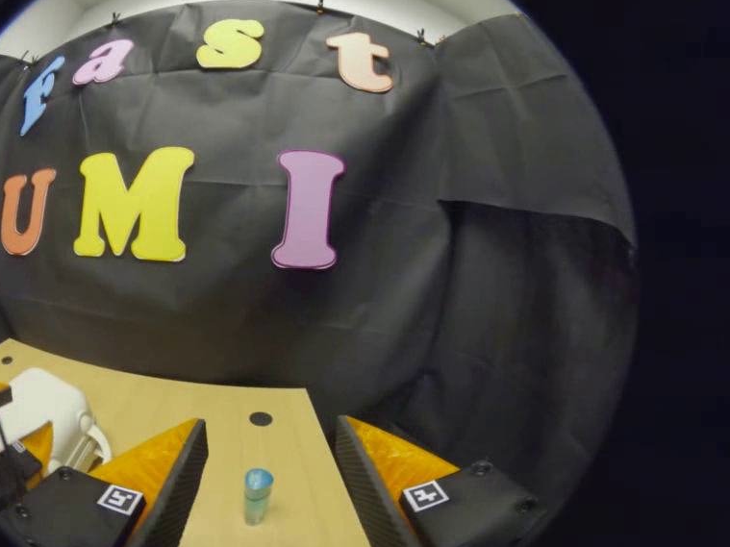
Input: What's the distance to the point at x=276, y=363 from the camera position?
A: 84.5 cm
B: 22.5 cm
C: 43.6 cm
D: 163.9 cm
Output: A: 84.5 cm
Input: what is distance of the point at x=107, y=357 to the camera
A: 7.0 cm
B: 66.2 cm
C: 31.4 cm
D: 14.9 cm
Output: B: 66.2 cm
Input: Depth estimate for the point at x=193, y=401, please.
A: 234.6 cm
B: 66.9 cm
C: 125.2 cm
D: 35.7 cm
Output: B: 66.9 cm
